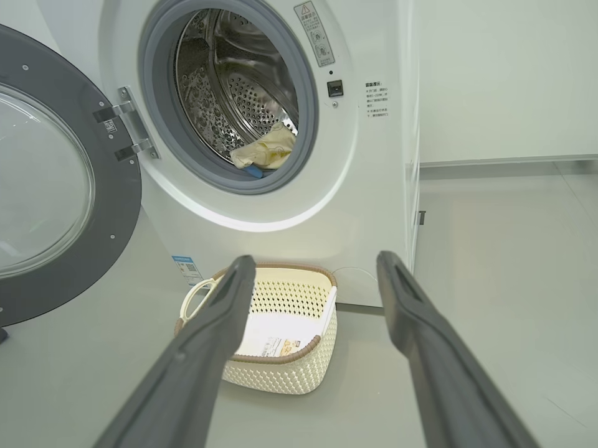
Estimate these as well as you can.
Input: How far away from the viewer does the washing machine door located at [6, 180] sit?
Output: approx. 0.465 m
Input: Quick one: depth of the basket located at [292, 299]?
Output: approx. 0.695 m
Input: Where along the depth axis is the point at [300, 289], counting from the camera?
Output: approx. 0.671 m
